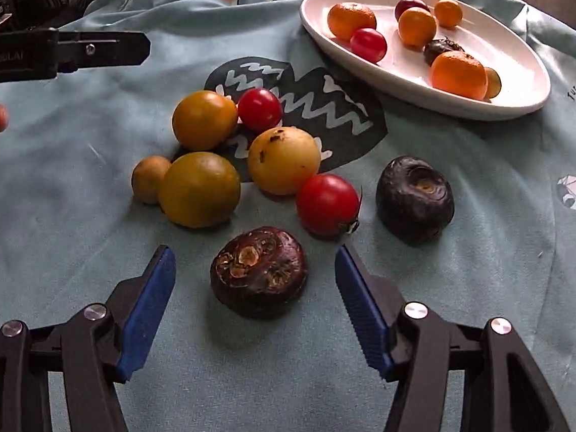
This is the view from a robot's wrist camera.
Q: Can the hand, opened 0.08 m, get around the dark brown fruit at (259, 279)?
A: yes
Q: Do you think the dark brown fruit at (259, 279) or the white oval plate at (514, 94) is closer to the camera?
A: the dark brown fruit
